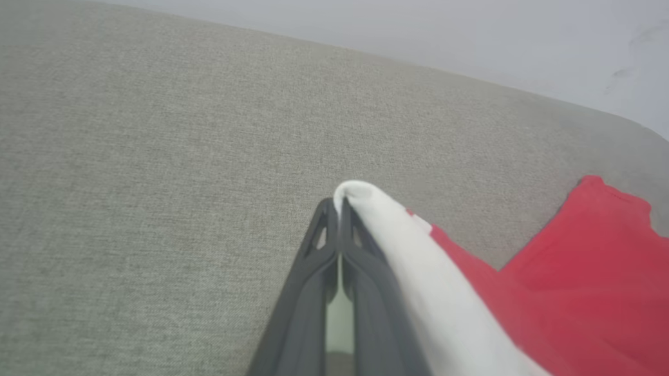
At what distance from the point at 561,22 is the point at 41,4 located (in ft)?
2.618

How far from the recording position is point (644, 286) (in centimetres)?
22.2

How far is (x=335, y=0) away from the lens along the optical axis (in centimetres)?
53.2

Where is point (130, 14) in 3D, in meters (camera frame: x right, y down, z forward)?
(-0.225, -0.192, 0.347)

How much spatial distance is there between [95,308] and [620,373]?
0.925 ft

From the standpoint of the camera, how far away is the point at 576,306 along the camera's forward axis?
0.195 m

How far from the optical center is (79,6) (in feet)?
1.089

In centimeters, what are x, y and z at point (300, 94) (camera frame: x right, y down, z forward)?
(-3.2, -8.7, 29.2)

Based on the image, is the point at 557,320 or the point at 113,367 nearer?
the point at 113,367

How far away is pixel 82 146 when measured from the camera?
0.662ft

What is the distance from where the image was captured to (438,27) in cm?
57.2

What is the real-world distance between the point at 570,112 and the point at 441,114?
0.251m

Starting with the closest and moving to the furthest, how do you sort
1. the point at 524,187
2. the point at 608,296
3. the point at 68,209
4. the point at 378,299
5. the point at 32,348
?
the point at 378,299 < the point at 32,348 < the point at 68,209 < the point at 608,296 < the point at 524,187

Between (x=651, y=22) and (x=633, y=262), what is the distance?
25.69 inches

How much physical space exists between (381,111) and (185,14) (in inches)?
17.47

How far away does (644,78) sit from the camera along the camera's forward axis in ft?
2.176

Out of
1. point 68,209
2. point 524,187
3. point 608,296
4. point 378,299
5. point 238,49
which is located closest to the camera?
point 378,299

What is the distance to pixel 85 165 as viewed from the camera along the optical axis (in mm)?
193

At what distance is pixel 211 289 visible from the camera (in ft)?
0.540

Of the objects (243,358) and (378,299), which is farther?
(243,358)

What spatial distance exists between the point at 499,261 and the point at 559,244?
0.062 meters

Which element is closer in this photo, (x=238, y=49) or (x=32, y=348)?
(x=32, y=348)

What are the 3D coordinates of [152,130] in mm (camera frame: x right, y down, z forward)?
(-127, -40, 223)
